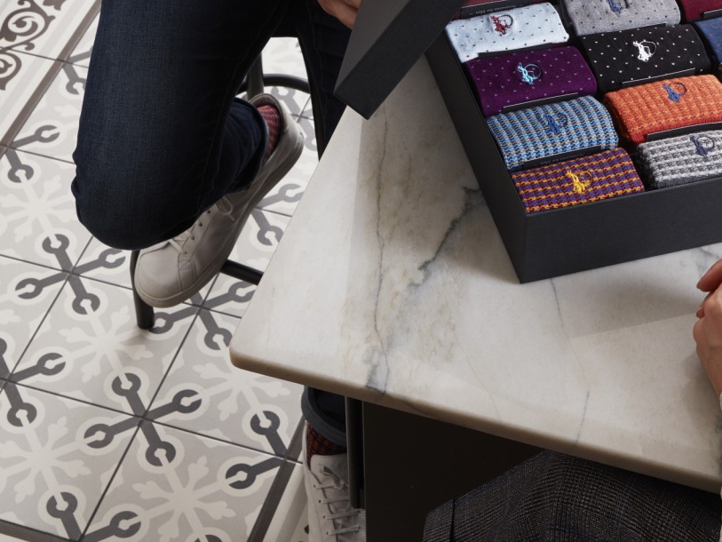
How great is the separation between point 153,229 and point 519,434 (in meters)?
0.72

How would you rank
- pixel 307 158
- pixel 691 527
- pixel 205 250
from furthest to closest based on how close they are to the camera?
pixel 307 158
pixel 205 250
pixel 691 527

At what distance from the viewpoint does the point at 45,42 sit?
2.14 meters

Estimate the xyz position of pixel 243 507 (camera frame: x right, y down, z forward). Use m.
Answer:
(-0.16, 0.32, 1.64)

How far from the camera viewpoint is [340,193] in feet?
3.21

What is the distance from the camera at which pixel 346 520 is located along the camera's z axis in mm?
1531

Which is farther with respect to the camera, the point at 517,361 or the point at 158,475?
the point at 158,475

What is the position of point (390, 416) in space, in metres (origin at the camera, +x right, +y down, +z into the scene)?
(0.03, 0.13, 1.05)

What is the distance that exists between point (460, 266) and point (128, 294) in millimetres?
1011

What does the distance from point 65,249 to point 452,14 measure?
1.17m

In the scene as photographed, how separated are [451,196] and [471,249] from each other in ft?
0.19

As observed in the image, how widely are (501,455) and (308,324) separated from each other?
27cm

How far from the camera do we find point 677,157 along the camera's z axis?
0.88m

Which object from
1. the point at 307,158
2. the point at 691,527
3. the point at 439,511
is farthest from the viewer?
the point at 307,158

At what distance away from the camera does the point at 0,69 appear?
2.11 metres

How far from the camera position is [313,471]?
4.95 ft

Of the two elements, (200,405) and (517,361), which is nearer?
(517,361)

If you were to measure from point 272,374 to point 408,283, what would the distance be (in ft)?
0.41

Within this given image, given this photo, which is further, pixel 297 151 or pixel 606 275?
pixel 297 151

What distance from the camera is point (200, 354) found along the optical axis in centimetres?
178

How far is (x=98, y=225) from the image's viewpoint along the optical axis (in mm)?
1431

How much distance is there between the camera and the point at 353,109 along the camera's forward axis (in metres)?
1.01

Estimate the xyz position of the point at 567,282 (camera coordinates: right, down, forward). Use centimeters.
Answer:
(16, 1, 91)
